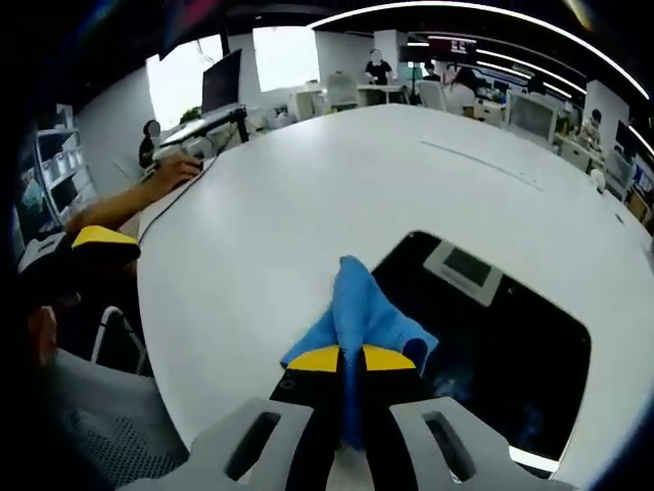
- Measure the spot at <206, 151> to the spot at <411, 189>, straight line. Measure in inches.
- Roughly 113 inches.
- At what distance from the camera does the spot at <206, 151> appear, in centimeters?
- Roughly 218 centimeters.
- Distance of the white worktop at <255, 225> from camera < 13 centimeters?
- No.
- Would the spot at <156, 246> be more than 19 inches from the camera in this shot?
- No.
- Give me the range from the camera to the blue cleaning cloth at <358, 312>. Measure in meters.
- Roughly 0.11 meters.
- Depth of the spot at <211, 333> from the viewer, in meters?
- Roughly 0.14 meters.
